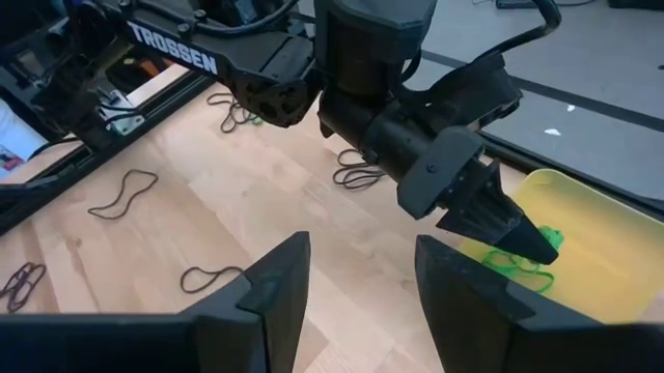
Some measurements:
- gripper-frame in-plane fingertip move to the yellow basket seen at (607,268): 10.0 inches right, 5.1 inches down.
